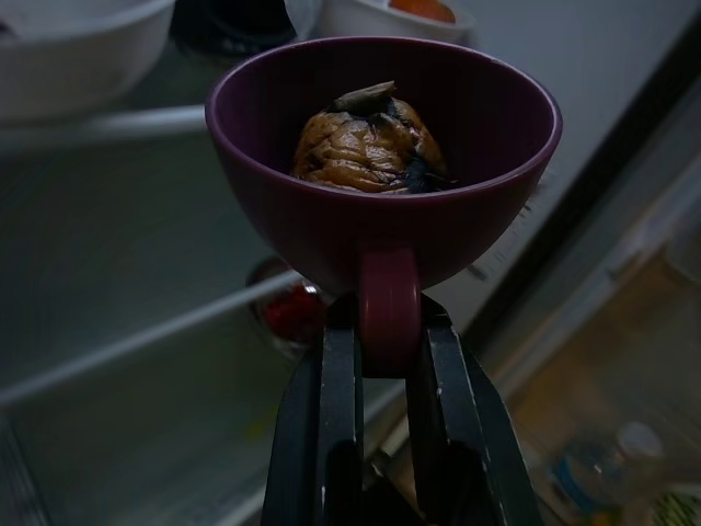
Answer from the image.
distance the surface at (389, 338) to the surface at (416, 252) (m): 0.025
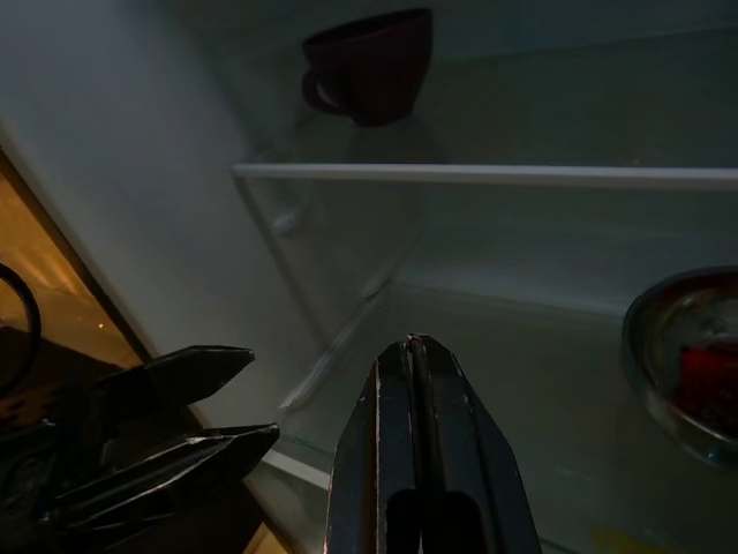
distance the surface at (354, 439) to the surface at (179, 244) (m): 0.300
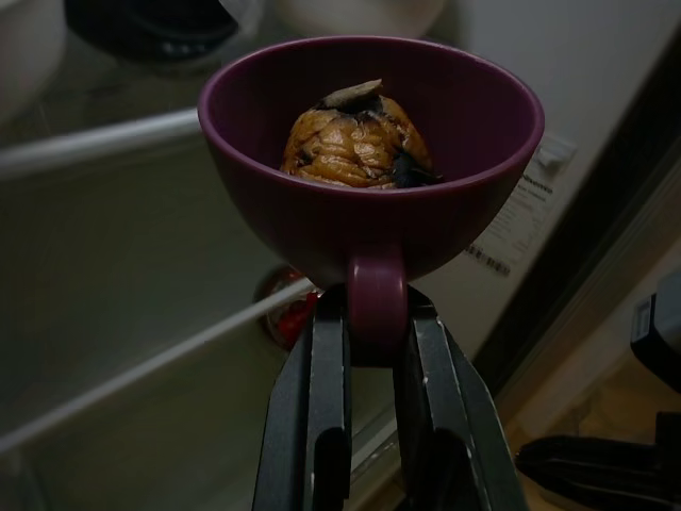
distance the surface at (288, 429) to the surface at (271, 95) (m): 0.126
